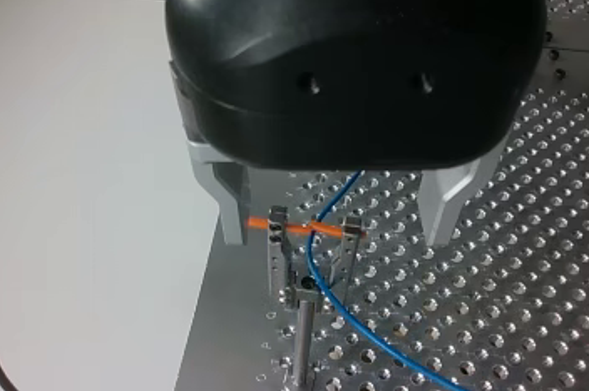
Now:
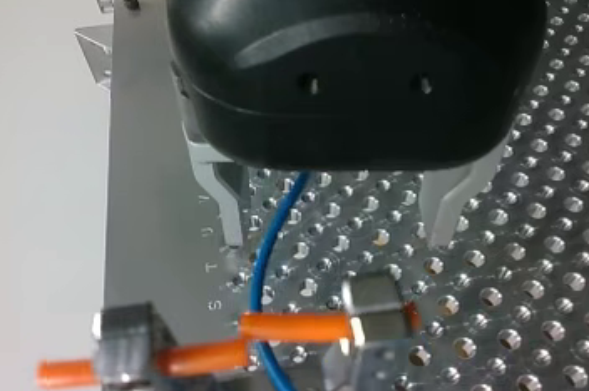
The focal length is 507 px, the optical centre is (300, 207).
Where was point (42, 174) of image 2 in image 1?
[188, 151]
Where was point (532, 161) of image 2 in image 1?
[525, 229]
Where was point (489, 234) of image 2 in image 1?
[475, 269]
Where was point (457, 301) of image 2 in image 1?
[437, 304]
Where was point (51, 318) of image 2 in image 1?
[176, 242]
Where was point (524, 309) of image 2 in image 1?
[481, 322]
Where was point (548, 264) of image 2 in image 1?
[508, 299]
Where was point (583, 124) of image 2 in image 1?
[574, 213]
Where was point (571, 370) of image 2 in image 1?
[498, 367]
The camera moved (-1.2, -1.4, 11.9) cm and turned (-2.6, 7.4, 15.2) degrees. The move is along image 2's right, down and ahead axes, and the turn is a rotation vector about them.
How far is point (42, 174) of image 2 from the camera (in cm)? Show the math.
Match in image 1: (188, 151)
Lens distortion: small
Without the rotation = (188, 151) rotated by (2.6, -7.4, -15.2) degrees = (102, 167)
Disparity in x = 102 - 42 = 60 px
Pixels from centre = 102 - 300 = -198 px
Depth = (focal length · move right - pixels from centre · move ahead) / disparity = (507 · (-1.2) - (-198) · 11.9) / 60 = (-608.4 - (-2356.2)) / 60 = 1747.8 / 60 = 29.1 cm
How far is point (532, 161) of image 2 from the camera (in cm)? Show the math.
Match in image 1: (525, 229)
Lens distortion: small
Without the rotation = (525, 229) rotated by (2.6, -7.4, -15.2) degrees = (447, 157)
Disparity in x = 447 - 532 = -85 px
Pixels from centre = 447 - 300 = 147 px
Depth = (focal length · move right - pixels from centre · move ahead) / disparity = (507 · (-1.2) - 147 · 11.9) / (-85) = (-608.4 - 1749.3) / (-85) = -2357.7 / (-85) = 27.7 cm
